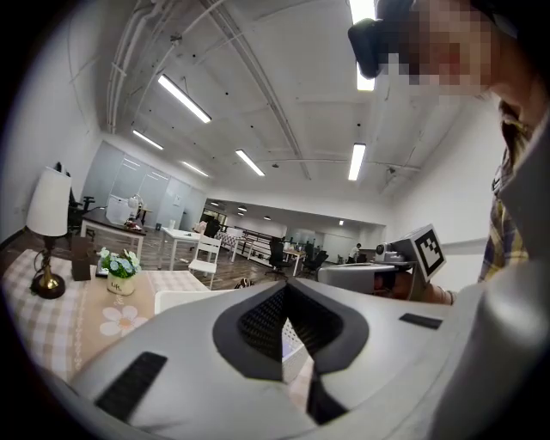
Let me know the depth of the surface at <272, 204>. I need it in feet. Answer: About 15.7 feet.
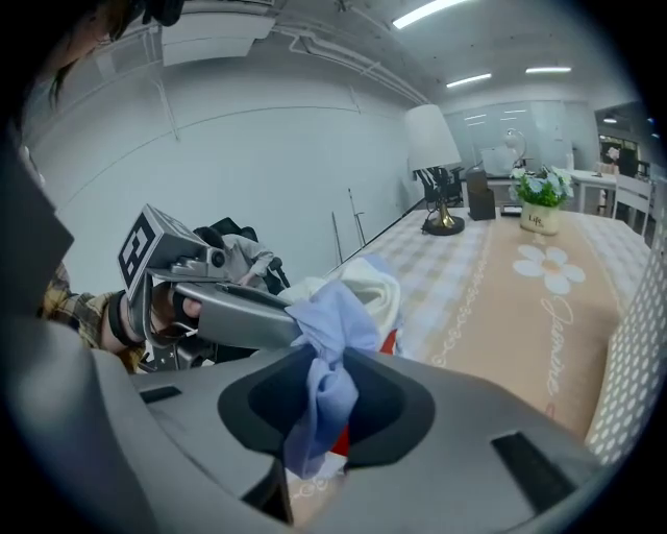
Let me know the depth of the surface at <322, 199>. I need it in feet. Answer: About 5.6 feet.
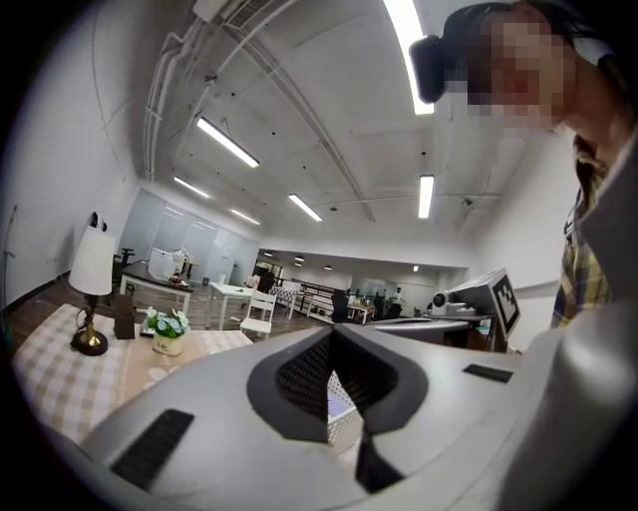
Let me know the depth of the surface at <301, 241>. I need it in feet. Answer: About 18.1 feet.
